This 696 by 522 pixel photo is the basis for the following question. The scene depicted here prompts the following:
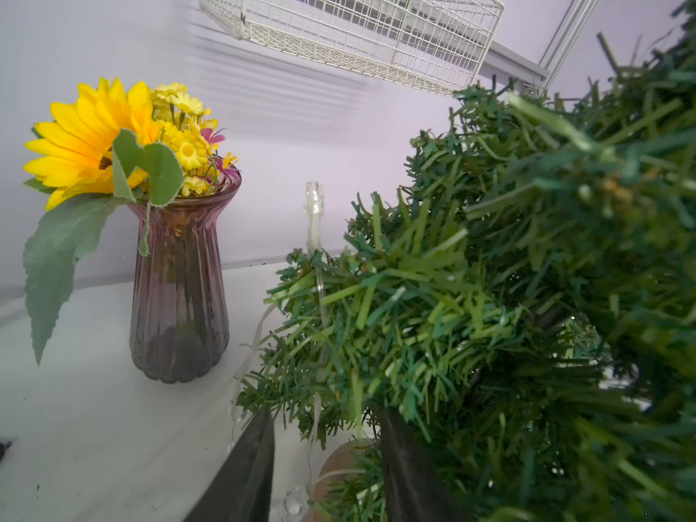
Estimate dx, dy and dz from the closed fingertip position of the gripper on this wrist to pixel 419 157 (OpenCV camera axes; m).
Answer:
(0.036, -0.091, 0.033)

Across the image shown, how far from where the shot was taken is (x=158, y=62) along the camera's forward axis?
0.308 metres

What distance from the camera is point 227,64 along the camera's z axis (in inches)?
13.58

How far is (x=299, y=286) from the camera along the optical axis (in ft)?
0.331

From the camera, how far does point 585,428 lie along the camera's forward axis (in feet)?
0.284

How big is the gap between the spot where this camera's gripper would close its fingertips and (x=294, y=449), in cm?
25.1

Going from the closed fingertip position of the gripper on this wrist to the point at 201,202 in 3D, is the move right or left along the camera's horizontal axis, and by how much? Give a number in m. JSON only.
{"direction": "left", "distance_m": 0.102}

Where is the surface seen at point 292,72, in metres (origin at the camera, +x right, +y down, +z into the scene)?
(-0.077, -0.241, 0.392)

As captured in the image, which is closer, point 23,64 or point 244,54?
point 23,64

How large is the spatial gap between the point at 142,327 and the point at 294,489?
0.674ft

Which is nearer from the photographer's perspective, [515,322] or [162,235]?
[515,322]

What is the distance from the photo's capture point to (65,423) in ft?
0.834

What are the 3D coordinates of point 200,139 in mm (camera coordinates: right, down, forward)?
(-103, -80, 198)

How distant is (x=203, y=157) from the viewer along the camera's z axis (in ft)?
0.671

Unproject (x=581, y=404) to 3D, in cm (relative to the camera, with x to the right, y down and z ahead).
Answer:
(7.1, 4.1, 9.4)

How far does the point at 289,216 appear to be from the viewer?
1.719 feet

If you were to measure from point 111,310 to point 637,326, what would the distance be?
0.464 m

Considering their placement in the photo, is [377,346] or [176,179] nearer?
[377,346]

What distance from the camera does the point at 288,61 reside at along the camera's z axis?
38.1cm

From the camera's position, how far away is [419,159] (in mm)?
129

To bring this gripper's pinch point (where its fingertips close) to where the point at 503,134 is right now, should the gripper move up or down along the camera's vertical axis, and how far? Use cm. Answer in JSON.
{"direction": "up", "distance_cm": 9.4}

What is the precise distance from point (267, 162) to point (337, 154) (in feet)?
0.415

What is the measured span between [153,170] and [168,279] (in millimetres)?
126

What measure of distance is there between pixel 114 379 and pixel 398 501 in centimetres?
34.3

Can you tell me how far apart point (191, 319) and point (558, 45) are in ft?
2.724

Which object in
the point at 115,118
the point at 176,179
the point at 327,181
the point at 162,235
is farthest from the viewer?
the point at 327,181

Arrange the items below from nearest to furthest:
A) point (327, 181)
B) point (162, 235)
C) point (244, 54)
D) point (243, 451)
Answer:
point (243, 451) → point (162, 235) → point (244, 54) → point (327, 181)
